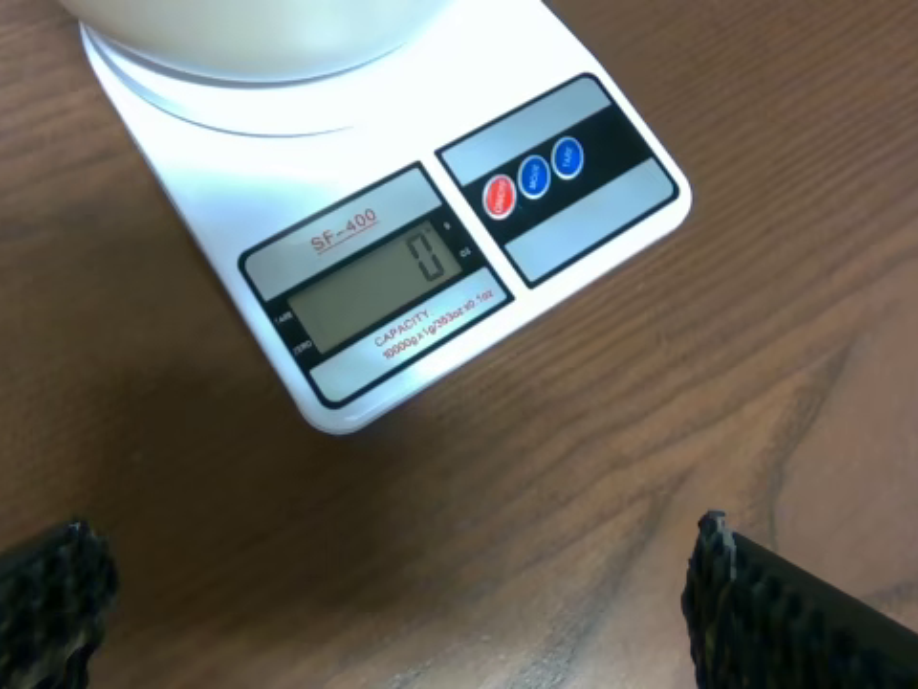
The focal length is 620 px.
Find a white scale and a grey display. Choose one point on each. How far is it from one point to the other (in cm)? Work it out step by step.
White scale: at (396, 230), depth ≈ 19.5 cm
Grey display: at (402, 270), depth ≈ 19.2 cm
Offset in the image plane ≈ 1.3 cm
Depth offset = 19.5 - 19.2 = 0.3 cm
Total distance = √(offset in the image plane² + depth offset²) = √(1.3² + 0.3²) = 1.3 cm
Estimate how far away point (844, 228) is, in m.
0.226
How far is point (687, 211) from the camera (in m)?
0.209
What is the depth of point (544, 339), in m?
0.205
